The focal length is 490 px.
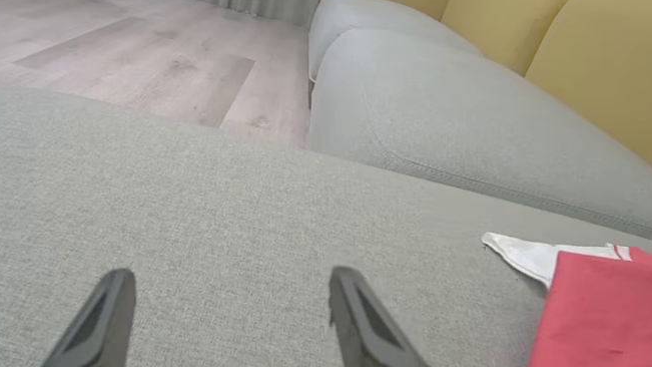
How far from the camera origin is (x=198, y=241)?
0.902 ft

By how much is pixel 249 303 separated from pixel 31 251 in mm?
116

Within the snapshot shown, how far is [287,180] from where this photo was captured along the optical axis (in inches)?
15.18

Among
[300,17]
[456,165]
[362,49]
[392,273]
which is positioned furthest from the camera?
[300,17]

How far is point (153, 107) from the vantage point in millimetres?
1492

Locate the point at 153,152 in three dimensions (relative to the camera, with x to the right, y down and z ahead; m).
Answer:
(-0.132, -0.025, 0.366)

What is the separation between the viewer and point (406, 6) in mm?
2564

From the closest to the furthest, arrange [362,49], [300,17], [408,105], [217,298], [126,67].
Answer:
[217,298]
[408,105]
[362,49]
[126,67]
[300,17]

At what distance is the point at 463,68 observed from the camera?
124.7cm

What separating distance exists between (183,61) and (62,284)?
1974 millimetres

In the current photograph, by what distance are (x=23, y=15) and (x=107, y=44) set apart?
0.47m

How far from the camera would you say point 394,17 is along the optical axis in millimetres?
1971

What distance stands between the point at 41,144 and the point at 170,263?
16.5cm

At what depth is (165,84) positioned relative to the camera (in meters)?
1.72

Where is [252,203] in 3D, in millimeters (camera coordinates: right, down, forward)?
(-50, 13, 333)

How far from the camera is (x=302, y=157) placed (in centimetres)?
45.1

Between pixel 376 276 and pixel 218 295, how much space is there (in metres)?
0.10

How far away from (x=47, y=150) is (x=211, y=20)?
9.507 ft

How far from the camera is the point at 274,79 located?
2.20m

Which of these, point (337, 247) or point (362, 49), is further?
point (362, 49)

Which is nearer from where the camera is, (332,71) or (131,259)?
(131,259)

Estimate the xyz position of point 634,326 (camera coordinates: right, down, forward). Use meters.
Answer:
(0.154, 0.073, 0.269)

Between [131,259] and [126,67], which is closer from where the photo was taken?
[131,259]
